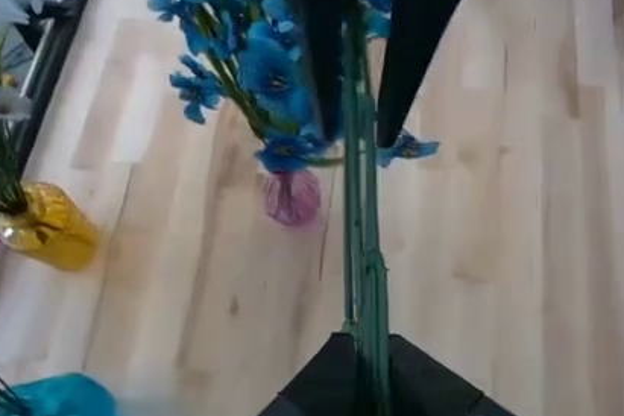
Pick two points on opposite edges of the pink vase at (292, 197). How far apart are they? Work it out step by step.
Real size ~ 5.6 cm
Edges: (264, 200), (320, 196)
Size in the image = sqrt((320 - 264)**2 + (200 - 196)**2) = 56 px
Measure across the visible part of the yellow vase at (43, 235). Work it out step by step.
Real size ~ 6.6 cm
Edges: (24, 254), (76, 205)
Size in the image = sqrt((76 - 24)**2 + (254 - 205)**2) = 71 px
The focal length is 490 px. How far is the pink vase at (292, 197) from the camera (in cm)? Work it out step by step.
Distance = focal length * real size / size in the image = 490 * 5.6 / 56 = 49.0 cm
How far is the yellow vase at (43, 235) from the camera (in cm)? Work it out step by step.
Distance = focal length * real size / size in the image = 490 * 6.6 / 71 = 45.5 cm
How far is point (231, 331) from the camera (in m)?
0.491
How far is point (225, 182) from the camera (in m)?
0.545
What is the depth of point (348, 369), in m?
0.086
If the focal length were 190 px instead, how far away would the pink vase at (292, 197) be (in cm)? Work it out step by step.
Distance = focal length * real size / size in the image = 190 * 5.6 / 56 = 19.0 cm
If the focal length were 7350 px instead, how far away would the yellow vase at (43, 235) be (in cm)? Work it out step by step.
Distance = focal length * real size / size in the image = 7350 * 6.6 / 71 = 683.2 cm
